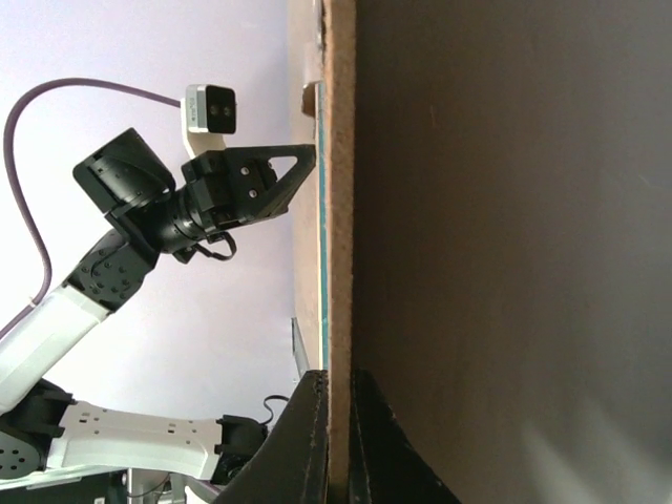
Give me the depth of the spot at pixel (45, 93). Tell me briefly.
Somewhere near 25.2in.

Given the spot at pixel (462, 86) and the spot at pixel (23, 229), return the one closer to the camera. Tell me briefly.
The spot at pixel (462, 86).

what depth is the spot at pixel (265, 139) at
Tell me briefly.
I'd estimate 29.1in.

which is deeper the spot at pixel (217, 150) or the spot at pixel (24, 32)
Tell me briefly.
My answer is the spot at pixel (24, 32).

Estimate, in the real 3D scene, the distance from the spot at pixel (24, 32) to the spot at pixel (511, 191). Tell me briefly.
Looks like 30.3in.

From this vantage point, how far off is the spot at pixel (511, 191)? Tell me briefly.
The spot at pixel (511, 191) sits about 5.0in away.

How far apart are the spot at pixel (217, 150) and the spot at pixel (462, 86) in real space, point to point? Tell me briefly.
Just about 10.1in.

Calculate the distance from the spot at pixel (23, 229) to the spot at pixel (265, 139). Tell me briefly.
Roughly 17.4in.

